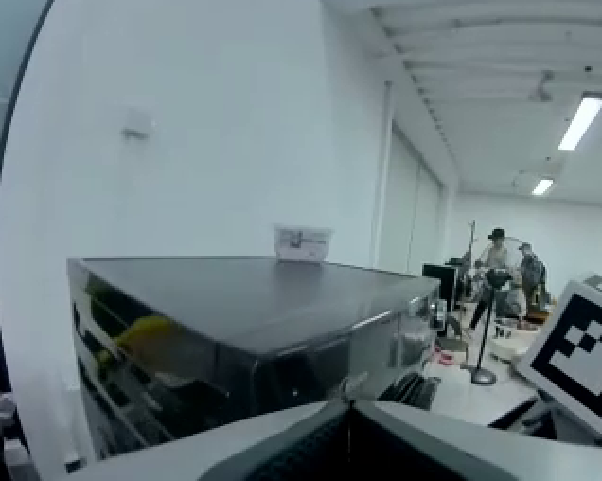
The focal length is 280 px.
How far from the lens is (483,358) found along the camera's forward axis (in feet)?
9.198

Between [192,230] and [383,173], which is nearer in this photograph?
[192,230]

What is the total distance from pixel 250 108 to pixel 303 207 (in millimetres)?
626

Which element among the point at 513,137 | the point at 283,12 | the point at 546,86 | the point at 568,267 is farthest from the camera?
the point at 568,267

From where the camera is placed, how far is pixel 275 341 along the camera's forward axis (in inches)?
7.39

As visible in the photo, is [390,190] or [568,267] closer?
[390,190]

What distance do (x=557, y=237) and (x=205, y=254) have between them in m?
6.247

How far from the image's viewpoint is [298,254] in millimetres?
755

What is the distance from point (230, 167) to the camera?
1219 mm

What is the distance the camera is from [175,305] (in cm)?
24.8

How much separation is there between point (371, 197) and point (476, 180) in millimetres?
3932

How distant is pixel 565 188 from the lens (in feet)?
13.438

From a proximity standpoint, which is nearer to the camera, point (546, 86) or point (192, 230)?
point (192, 230)

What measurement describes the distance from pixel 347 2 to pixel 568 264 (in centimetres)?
589.8

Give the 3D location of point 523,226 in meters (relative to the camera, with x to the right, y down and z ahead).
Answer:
(4.425, -0.352, 4.687)

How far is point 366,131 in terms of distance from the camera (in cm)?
220.7

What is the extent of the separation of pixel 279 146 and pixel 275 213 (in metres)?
0.340

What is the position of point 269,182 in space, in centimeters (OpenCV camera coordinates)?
(-15.8, -28.7, 142.1)

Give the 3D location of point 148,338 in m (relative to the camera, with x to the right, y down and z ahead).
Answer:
(-0.137, 0.084, 0.235)

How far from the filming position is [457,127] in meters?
3.405

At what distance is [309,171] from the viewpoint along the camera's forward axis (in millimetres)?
1667

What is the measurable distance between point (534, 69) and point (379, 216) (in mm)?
1987

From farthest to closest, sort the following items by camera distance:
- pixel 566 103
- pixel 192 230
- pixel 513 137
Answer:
pixel 513 137 > pixel 566 103 > pixel 192 230
